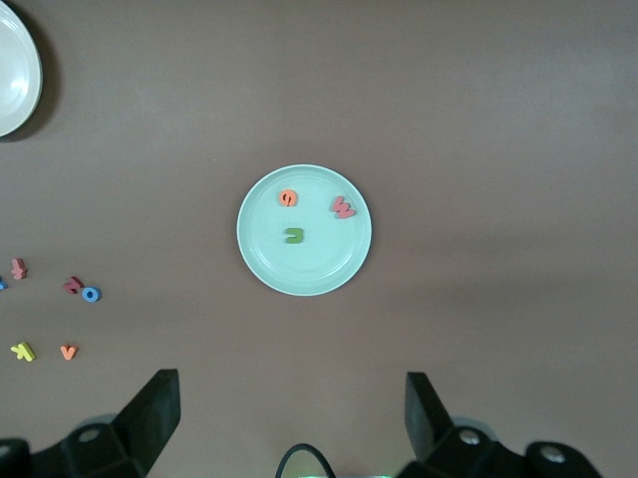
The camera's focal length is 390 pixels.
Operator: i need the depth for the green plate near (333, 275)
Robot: 60.1 cm
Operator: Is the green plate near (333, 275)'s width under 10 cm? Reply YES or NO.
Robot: NO
